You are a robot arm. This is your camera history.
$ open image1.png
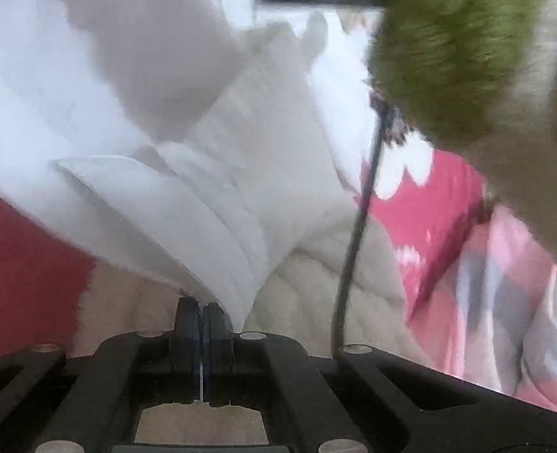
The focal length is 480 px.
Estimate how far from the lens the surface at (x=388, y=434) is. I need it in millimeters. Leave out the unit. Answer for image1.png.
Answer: 75
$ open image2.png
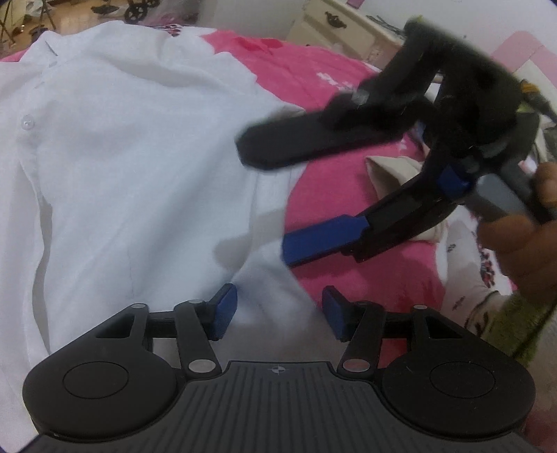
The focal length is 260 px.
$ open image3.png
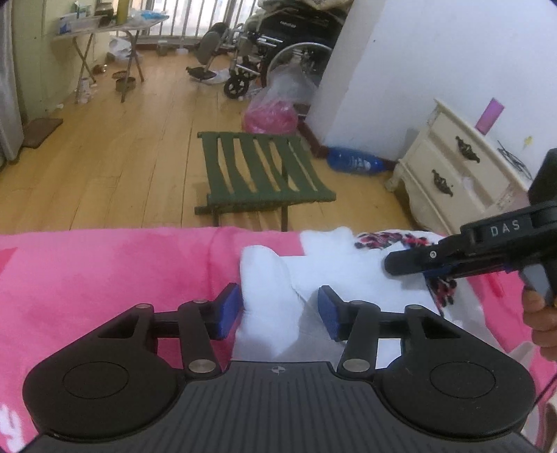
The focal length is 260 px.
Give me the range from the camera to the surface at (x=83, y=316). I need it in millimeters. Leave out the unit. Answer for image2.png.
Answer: 105
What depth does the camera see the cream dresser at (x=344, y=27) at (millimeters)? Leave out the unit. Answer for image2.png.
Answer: 731
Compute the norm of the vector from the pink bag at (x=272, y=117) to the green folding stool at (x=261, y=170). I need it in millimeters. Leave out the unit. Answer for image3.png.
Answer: 687
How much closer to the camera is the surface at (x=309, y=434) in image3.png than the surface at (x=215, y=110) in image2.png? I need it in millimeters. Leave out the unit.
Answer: 154
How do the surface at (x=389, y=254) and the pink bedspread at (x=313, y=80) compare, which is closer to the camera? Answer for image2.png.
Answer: surface at (x=389, y=254)
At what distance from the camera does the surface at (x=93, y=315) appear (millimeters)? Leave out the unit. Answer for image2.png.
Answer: 109
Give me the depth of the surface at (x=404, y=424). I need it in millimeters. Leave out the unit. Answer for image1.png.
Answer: 72
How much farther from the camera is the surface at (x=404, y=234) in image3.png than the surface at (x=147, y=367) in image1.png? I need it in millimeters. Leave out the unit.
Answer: 170
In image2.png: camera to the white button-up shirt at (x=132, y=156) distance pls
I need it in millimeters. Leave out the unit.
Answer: 153
